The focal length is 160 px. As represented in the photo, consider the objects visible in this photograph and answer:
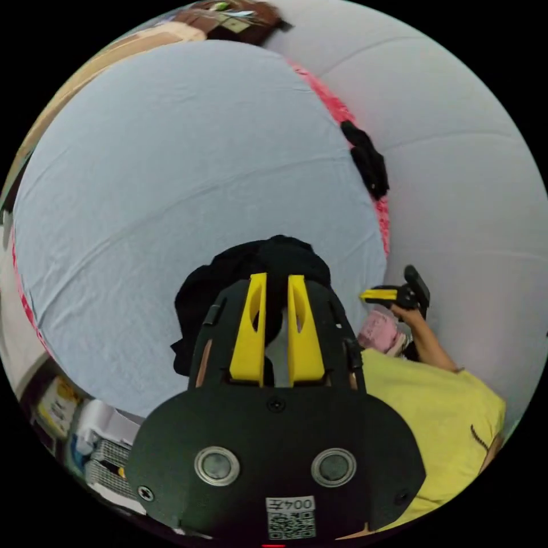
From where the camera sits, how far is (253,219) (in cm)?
34.9

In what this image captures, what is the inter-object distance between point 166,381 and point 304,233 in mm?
499

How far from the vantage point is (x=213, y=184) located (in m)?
0.29

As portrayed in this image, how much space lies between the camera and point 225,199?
31.2cm

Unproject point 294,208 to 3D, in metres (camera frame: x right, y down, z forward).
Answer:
(0.048, -0.189, 0.406)

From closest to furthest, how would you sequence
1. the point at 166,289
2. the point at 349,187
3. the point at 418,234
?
the point at 166,289, the point at 349,187, the point at 418,234

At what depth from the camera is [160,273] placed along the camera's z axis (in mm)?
257

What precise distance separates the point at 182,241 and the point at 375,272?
2.464 ft

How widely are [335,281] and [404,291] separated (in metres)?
0.27

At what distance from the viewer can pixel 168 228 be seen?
25.8 centimetres

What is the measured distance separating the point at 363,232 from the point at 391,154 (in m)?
0.60

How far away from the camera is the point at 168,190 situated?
9.77 inches

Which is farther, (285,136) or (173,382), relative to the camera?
(285,136)

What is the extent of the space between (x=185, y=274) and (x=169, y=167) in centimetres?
22.9

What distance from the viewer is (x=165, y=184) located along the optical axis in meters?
0.24

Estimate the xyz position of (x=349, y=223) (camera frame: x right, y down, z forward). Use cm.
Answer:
(26.6, -20.3, 53.7)

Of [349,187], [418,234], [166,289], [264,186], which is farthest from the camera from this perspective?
[418,234]

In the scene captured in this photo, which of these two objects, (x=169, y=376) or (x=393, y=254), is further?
(x=393, y=254)

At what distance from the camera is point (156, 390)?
24.7 centimetres

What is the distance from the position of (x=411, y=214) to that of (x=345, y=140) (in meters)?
0.59

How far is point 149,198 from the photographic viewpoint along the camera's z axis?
0.23 m

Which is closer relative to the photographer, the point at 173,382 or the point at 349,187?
the point at 173,382

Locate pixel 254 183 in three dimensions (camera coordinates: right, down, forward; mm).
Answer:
(-52, -226, 343)
